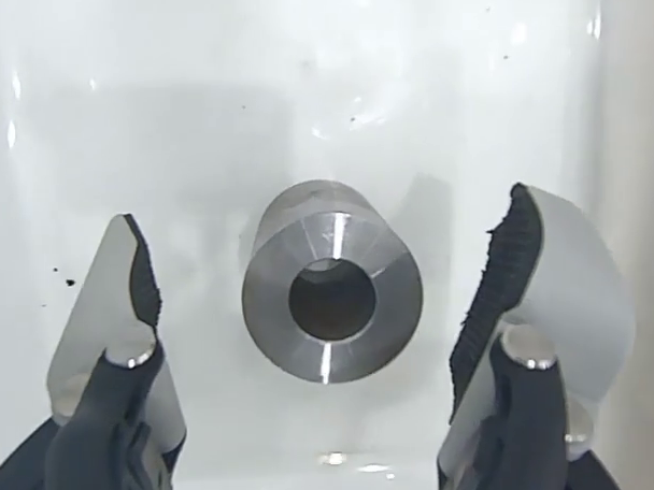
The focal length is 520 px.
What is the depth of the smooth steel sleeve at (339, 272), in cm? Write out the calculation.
Real size ≈ 3.8 cm
Endpoints: (261, 351), (387, 225)
Size in the image = sqrt((387 - 261)^2 + (351 - 225)^2) = 178 px
Depth = focal length * real size / size in the image = 520 * 3.8 / 178 = 11.1 cm
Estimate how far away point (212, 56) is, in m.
0.14
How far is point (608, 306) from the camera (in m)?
0.09
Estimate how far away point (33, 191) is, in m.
0.15
